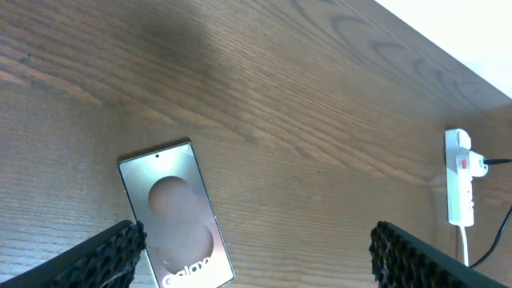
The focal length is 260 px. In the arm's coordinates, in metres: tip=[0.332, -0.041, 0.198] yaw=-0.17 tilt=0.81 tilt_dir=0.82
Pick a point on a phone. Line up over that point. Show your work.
Phone: pixel (161, 174)
Where the gripper would land: (158, 208)
Error right in the picture ≈ -0.001 m
Error up in the picture ≈ 0.034 m
Picture right, in the arm's axes = (cos(yaw), sin(yaw)) = (cos(-0.17), sin(-0.17)) = (0.986, -0.169)
Picture up, in the arm's axes = (-sin(yaw), cos(yaw)) = (0.169, 0.986)
Move = error right × picture right + error up × picture up = -0.001 × (0.986, -0.169) + 0.034 × (0.169, 0.986) = (0.005, 0.034) m
Goal = tip + move = (0.332, -0.041) + (0.005, 0.034) = (0.337, -0.007) m
Distance to move = √(0.005² + 0.034²) = 0.034 m
Lined up already (within 0.02 m)? 0.034 ≥ 0.02, so no
